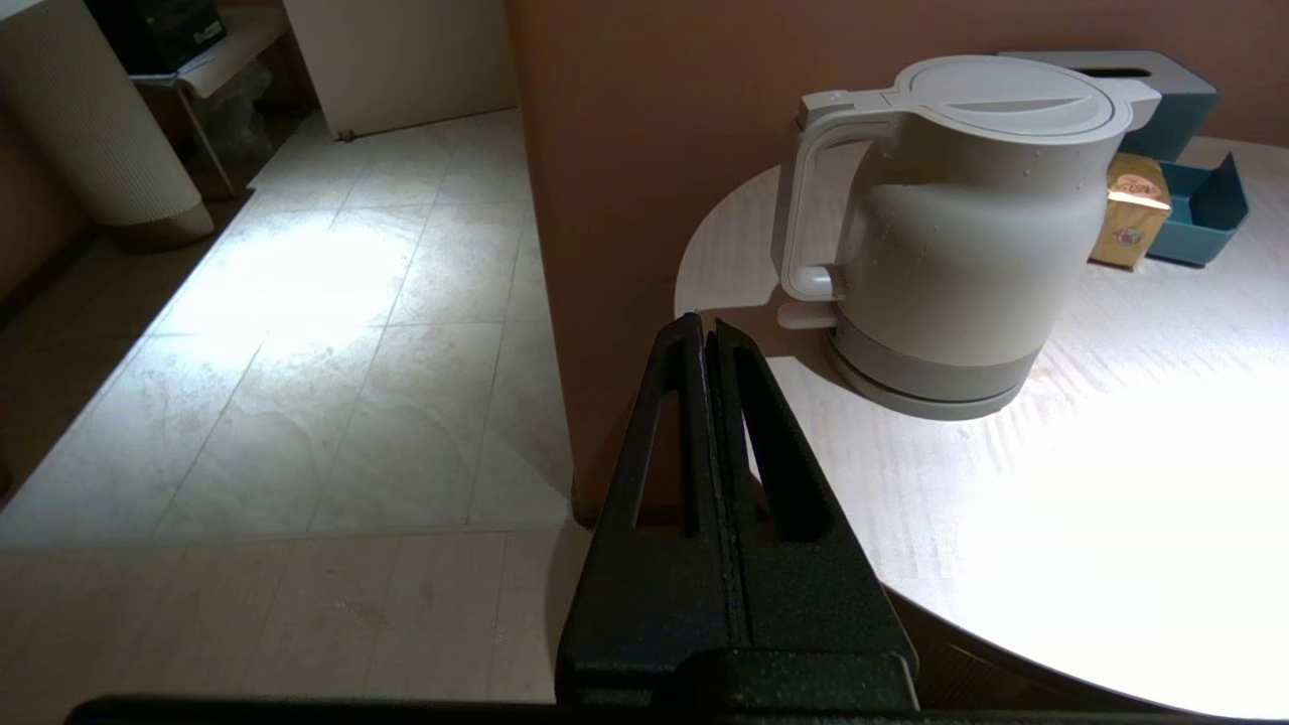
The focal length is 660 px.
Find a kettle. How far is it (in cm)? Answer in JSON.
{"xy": [973, 218], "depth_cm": 33.5}
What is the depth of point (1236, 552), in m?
0.354
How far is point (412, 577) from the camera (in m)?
1.119
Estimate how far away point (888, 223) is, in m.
0.363
